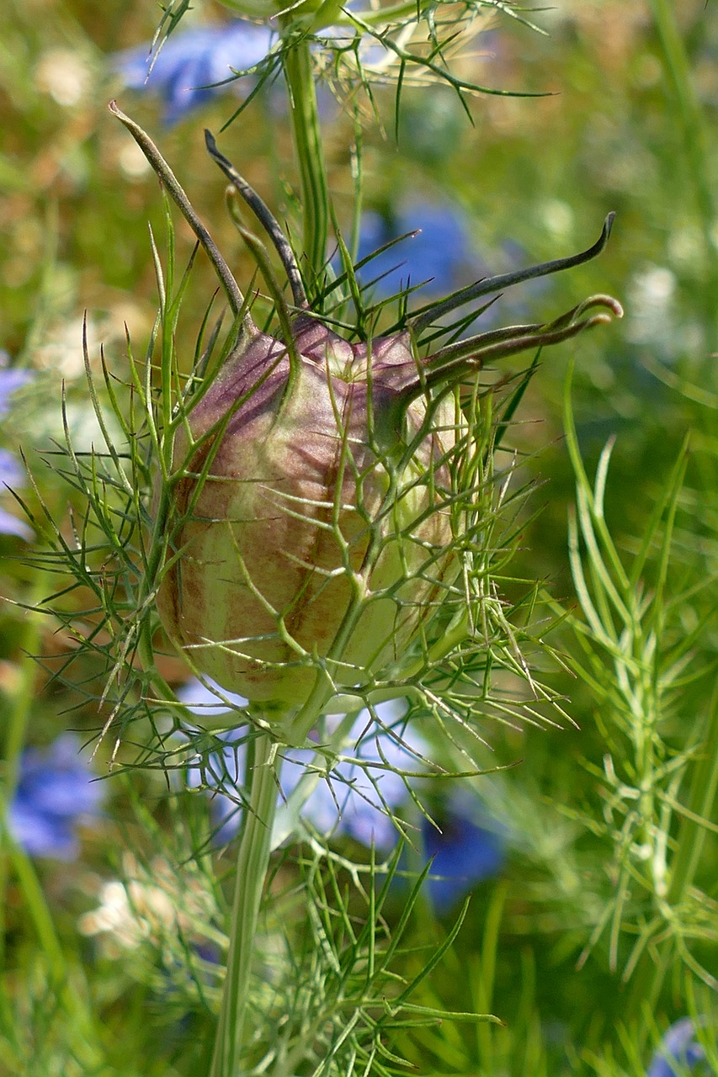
Estimate the real-world distance between the nigella seed pod at pixel (322, 487) and the green stem at pixel (308, 155). Answer in mm.
32
The green stem at pixel (308, 155) — depth, in mm?
139
Has the point at (202, 600) got more than 50 mm of space between it and the camera?
Yep.
Compute the depth of the nigella seed pod at pixel (322, 487) in camera coordinates. Answer in mm.
122
The point at (268, 389) from the point at (202, 600), distance, in mm?
16
How far back from the lens is the point at (268, 389), in mm?
123
What depth would a depth sensor at the camera report for the point at (294, 597), in mm?
124
Distance of the point at (385, 594) from the lens, in mm?
124
